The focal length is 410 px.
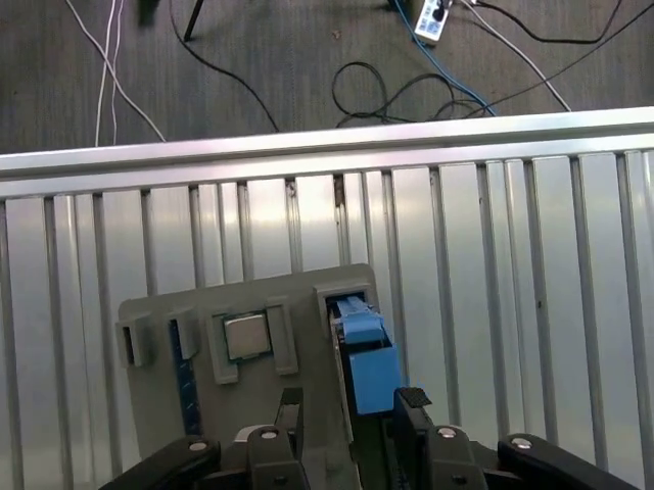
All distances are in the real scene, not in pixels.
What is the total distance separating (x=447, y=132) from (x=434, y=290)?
0.432 feet

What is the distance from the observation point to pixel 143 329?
1.017 ft

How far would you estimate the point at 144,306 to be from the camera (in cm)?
32.1

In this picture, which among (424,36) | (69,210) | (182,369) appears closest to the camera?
(182,369)

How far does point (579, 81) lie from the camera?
3.972 feet

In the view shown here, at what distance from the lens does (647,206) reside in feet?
1.113

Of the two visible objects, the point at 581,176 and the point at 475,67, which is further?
the point at 475,67

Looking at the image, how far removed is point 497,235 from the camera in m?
0.337

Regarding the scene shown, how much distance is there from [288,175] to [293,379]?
165mm

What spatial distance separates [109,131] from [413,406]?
4.269ft

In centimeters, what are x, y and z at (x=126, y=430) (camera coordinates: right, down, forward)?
(-16.2, 14.7, 32.7)

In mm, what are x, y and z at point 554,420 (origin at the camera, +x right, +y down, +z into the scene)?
(191, 142, 333)

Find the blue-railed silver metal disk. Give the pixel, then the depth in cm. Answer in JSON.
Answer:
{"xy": [370, 369], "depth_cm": 17.3}

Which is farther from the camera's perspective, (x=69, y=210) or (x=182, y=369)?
(x=69, y=210)

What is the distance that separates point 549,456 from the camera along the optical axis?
10.0 centimetres

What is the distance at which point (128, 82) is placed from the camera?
1.182 meters

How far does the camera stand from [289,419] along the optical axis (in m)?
0.123

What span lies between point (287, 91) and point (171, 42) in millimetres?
373
